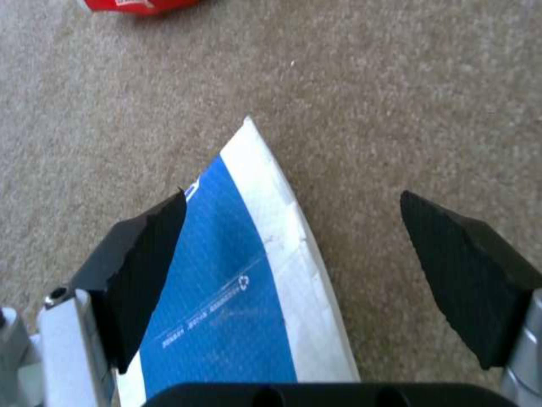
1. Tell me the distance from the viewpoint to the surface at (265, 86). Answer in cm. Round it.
The camera sees the surface at (265, 86) at a depth of 17 cm.
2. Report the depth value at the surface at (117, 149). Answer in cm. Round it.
Looking through the camera, the surface at (117, 149) is about 19 cm away.
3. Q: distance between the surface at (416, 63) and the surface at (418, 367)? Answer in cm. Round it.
The estimated distance from the surface at (418, 367) to the surface at (416, 63) is 11 cm.
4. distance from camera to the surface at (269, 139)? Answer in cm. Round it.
The distance from the camera to the surface at (269, 139) is 16 cm.
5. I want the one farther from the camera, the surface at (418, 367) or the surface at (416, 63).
Between the surface at (418, 367) and the surface at (416, 63), the object deeper in the scene is the surface at (416, 63).
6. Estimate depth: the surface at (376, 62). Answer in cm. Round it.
Along the camera's viewing axis, the surface at (376, 62) is 15 cm out.
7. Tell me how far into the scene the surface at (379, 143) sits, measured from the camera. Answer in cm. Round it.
The distance from the camera to the surface at (379, 143) is 14 cm.
